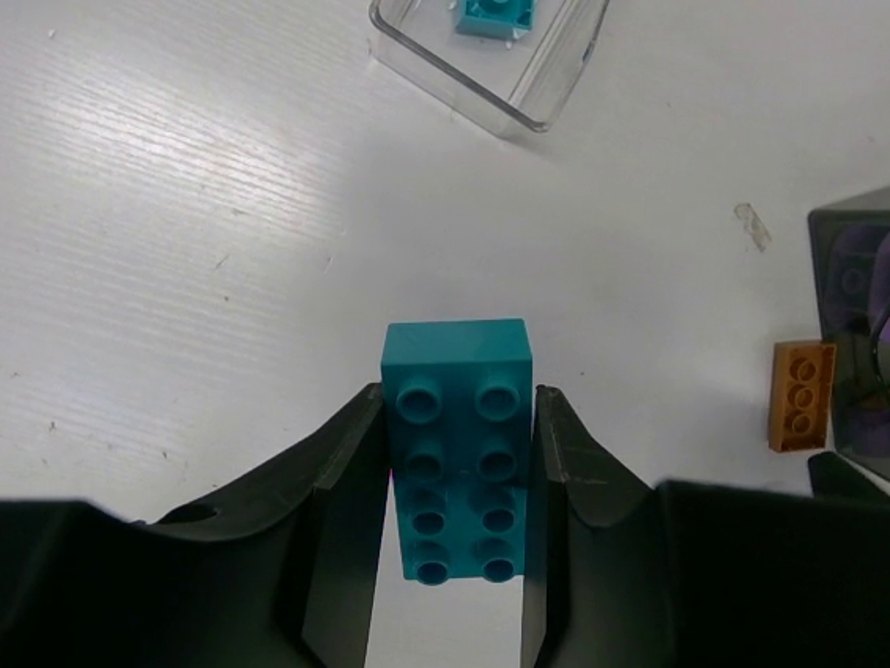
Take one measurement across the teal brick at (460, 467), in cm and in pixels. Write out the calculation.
Actual size ~ 6.2 cm
Opposite edges: (455, 321), (464, 575)
Size in the image = sqrt((464 - 455)**2 + (575 - 321)**2) = 254 px
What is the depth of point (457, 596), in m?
0.350
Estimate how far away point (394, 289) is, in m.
0.308
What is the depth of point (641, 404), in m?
0.347
